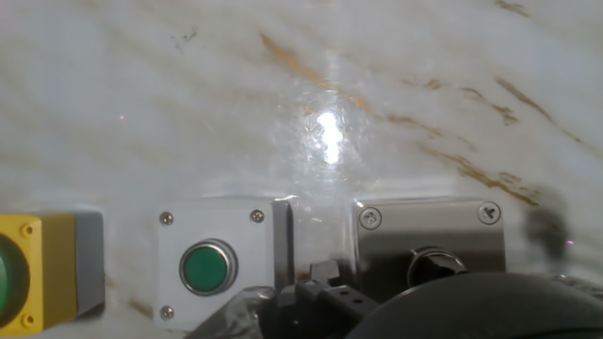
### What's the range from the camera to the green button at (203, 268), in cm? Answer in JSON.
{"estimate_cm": 23.1}

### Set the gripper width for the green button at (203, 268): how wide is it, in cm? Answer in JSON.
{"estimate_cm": 2.4}

